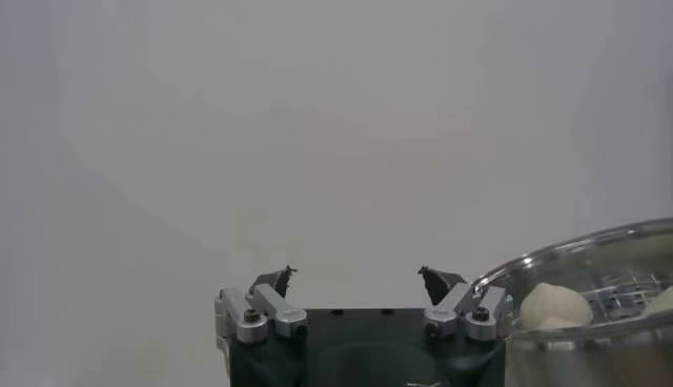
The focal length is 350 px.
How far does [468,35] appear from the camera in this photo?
0.783 meters

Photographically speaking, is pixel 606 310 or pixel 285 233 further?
pixel 285 233

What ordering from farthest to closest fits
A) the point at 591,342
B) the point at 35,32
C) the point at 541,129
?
the point at 541,129 > the point at 35,32 > the point at 591,342

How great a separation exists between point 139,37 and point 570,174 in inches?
37.91

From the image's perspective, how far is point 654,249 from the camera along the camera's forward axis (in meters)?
0.416

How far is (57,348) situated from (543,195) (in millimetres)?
1010

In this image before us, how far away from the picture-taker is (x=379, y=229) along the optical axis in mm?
709

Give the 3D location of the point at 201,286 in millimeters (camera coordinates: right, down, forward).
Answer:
(-256, 165, 653)

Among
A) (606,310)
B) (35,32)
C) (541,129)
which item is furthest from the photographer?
(541,129)

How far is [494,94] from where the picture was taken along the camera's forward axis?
30.90 inches

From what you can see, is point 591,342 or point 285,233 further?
point 285,233

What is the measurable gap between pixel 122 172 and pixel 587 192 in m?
0.985

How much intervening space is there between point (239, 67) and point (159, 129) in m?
0.199

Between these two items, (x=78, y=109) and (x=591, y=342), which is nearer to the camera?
(x=591, y=342)

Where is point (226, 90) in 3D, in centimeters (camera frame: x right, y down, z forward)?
(-22.0, -21.7, 69.3)

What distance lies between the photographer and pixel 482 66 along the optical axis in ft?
2.572

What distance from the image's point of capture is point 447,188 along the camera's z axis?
74.4cm

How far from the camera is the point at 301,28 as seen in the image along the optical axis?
2.379 feet

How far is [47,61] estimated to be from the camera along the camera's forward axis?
648 millimetres

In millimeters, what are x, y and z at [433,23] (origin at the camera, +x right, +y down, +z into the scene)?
(217, -392, 771)

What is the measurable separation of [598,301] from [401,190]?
38.2 cm

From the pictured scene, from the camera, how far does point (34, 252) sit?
620 mm

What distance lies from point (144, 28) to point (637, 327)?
84.4 cm
